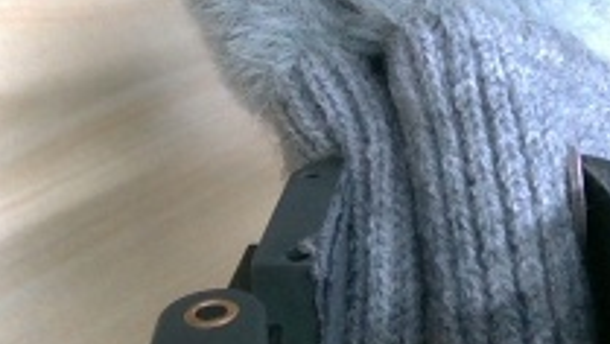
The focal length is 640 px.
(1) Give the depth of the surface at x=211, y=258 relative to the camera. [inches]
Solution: about 8.2 in
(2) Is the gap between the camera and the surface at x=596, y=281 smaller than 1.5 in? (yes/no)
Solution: no
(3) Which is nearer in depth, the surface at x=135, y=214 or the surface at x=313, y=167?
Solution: the surface at x=313, y=167
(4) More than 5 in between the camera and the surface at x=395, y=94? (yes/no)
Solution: no
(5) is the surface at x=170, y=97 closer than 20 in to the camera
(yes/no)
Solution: yes
